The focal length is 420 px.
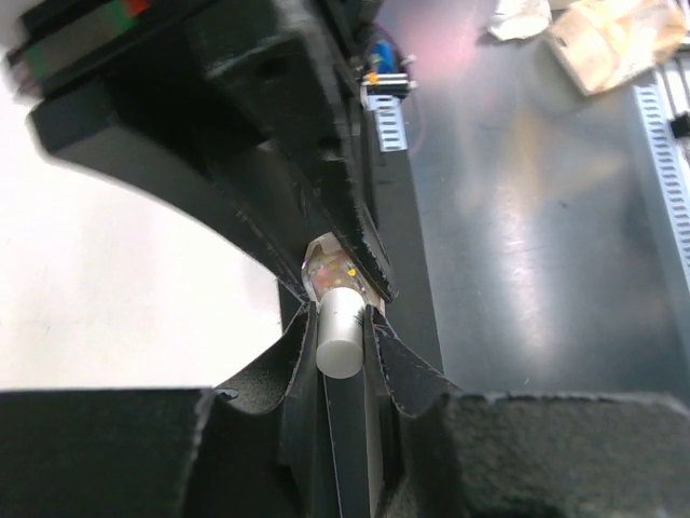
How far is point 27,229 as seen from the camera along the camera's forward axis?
0.42 m

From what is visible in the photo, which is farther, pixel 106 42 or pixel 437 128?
pixel 437 128

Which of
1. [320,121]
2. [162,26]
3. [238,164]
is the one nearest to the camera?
[162,26]

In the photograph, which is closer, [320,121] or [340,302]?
[320,121]

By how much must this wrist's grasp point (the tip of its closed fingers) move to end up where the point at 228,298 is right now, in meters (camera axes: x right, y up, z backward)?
(-0.123, -0.017, -0.291)

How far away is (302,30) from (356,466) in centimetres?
42.5

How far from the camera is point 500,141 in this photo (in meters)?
0.52

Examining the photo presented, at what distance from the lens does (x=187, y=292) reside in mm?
435

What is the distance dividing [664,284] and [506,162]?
254 mm

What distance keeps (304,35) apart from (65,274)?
43.3 centimetres

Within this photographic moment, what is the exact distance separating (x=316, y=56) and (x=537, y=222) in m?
0.48

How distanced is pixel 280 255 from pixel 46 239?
38.5cm

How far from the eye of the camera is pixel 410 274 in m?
0.47

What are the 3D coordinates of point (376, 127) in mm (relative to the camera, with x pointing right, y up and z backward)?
(35, 162, -498)

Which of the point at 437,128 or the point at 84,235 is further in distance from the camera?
the point at 437,128

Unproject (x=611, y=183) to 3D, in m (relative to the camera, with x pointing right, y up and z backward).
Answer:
(0.341, 0.105, -0.540)

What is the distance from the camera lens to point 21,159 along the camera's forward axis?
433 mm

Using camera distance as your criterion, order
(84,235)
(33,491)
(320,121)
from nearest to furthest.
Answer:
(33,491) < (320,121) < (84,235)

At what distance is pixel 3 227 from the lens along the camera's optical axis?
16.47 inches

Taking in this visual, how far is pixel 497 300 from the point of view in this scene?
48.4cm

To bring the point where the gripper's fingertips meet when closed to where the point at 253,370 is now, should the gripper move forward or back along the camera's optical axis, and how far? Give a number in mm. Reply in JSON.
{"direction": "back", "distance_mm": 59}

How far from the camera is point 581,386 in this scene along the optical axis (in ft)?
1.59

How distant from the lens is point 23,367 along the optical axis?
399mm

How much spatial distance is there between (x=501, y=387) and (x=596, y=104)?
396mm

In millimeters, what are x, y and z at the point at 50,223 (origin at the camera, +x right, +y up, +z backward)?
(-302, 42, -426)

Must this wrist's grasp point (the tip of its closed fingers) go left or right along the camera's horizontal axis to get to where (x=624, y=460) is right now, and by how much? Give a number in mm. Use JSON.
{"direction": "right", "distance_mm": 22}

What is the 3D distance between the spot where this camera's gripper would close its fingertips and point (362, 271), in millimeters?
23
